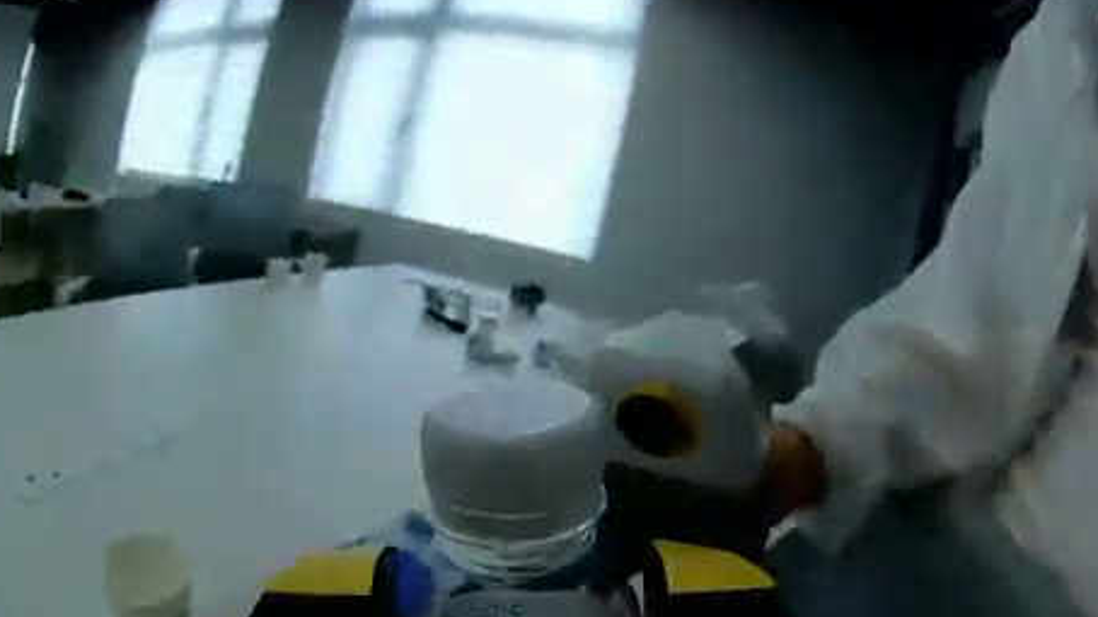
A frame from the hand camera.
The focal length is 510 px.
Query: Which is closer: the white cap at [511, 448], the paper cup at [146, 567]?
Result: The white cap
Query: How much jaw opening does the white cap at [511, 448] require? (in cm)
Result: ~3.2 cm
